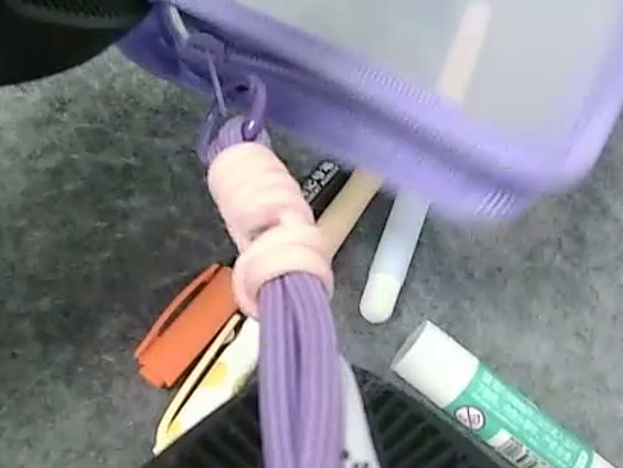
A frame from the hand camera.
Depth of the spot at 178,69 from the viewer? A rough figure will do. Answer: About 19 centimeters
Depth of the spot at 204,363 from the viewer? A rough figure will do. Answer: About 21 centimeters
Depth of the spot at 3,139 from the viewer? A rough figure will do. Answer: About 23 centimeters
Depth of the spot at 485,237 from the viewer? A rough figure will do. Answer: About 25 centimeters
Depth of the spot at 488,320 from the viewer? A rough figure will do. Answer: About 24 centimeters
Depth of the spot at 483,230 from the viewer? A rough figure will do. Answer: About 25 centimeters
